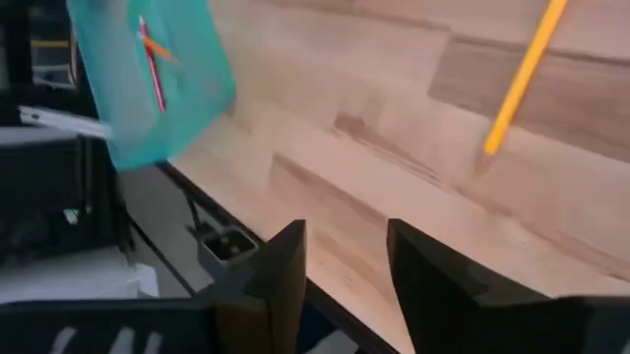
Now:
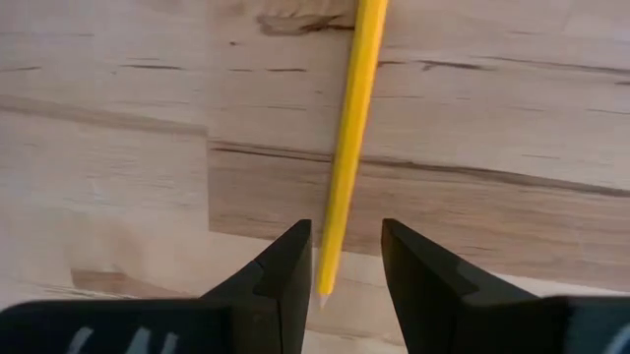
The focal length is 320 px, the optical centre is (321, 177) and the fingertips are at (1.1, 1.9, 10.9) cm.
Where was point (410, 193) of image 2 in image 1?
[579, 80]
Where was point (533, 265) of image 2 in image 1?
out of view
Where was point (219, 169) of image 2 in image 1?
[450, 55]
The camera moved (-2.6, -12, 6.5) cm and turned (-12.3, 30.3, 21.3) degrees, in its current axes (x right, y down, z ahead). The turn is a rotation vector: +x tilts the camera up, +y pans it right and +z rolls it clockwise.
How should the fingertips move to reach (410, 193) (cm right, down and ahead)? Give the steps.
In image 1: (579, 80)
Lens distortion: small
With the camera's turn undone = (579, 80) rotated by (12.3, -30.3, -21.3) degrees = (329, -24)
Shift in y = -24 - 193 = -217 px
Pixels from centre = -24 - 177 = -201 px
Depth = (focal length * move down - pixels from centre * move ahead) / shift = (320 * (-12) - (-201) * 6.5) / (-217) = (-3840 - (-1306.5)) / (-217) = -2533.5 / (-217) = 11.7 cm
Right of the camera = (x - centre x) * depth / focal length = (410 - 321) * 11.7 / 320 = 3.3 cm
Down from the camera = (y - centre y) * depth / focal length = (193 - 177) * 11.7 / 320 = 0.6 cm
From the fingertips = (right, down, depth) - fingertips = (3.3, 0.6, 11.7) - (1.1, 1.9, 10.9) = (2.2, -1.3, 0.8) cm
Is that point where the fingertips would close? maybe
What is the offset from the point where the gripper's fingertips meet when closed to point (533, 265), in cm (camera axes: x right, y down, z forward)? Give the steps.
In image 1: out of view, so can't triangulate
Depth by eye ≈ 13.0 cm
Right of the camera = (x - centre x) * depth / focal length = (533 - 321) * 13.0 / 320 = 8.6 cm
Down from the camera = (y - centre y) * depth / focal length = (265 - 177) * 13.0 / 320 = 3.6 cm
From the fingertips = (right, down, depth) - fingertips = (8.6, 3.6, 13.0) - (1.1, 1.9, 10.9) = (7.5, 1.7, 2.1) cm
Is that point where the fingertips would close? no
